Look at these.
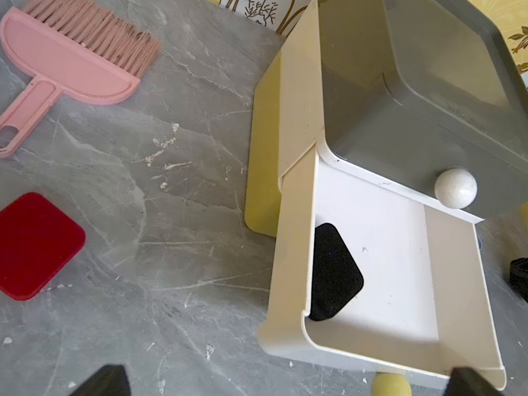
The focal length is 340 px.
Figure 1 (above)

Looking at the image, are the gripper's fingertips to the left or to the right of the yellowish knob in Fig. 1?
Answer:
Left.
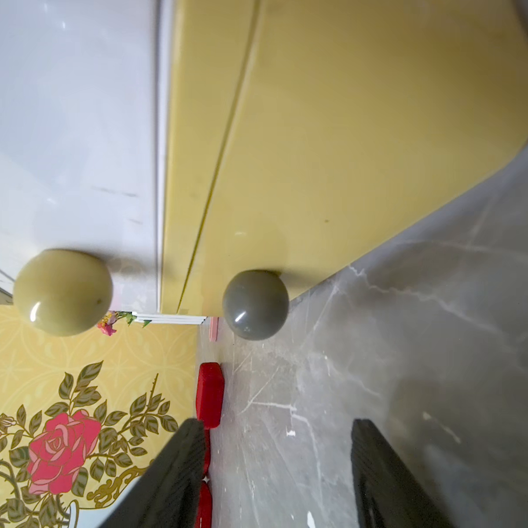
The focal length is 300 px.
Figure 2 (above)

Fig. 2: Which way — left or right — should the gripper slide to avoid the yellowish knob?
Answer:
Right.
